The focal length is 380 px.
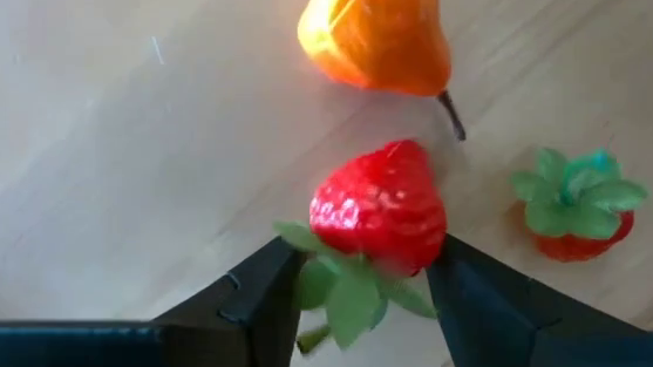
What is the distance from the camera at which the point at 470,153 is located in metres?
0.105

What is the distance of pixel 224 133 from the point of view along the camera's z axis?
10.4cm

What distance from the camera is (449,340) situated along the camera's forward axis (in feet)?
0.291

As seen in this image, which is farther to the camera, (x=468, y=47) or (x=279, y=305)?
(x=468, y=47)

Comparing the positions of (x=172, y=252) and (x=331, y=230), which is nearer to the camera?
(x=331, y=230)

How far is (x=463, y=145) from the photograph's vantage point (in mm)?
104

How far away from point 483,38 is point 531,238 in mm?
58

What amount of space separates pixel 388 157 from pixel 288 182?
3.0 cm

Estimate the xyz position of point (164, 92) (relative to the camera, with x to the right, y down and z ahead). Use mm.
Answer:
(-43, -24, 102)

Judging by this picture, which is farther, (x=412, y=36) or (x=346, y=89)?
(x=346, y=89)

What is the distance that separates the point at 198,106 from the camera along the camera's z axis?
0.102 m

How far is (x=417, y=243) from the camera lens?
0.269ft

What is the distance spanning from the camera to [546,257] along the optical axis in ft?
0.359

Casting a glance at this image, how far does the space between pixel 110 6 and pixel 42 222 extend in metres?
0.062

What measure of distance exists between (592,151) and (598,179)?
1.7 cm

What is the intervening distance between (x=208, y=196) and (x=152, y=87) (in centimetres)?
3.3

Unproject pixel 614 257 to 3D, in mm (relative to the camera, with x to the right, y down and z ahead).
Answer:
(85, 22, 110)

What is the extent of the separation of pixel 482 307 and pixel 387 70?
0.167ft

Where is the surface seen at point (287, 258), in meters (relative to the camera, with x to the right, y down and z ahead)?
(-0.009, 0.017, 0.084)

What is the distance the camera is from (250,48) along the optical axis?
100mm

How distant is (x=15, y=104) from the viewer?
0.335 ft
